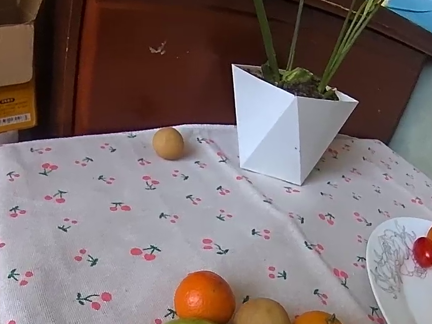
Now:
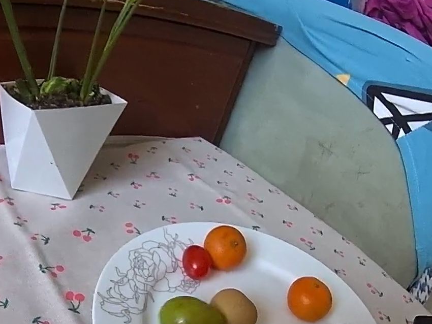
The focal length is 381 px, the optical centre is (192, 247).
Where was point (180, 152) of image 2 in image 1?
[368, 152]
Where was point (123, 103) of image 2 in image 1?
[353, 102]
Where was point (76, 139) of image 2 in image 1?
[320, 129]
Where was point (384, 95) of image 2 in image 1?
out of view
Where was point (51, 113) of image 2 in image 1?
[309, 101]
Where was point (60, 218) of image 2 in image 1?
[299, 201]
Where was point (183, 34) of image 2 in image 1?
[378, 43]
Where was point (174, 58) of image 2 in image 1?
[368, 64]
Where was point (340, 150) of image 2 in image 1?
out of view
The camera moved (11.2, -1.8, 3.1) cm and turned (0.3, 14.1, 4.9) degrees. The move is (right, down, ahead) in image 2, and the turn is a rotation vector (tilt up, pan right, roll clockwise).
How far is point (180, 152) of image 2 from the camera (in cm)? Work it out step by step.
Same point in image 1: (368, 152)
Lens distortion: too large to triangulate
Depth by eye ≈ 43.5 cm
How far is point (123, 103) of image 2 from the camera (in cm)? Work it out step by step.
Same point in image 1: (353, 102)
Lens distortion: too large to triangulate
Depth by eye ≈ 28.9 cm
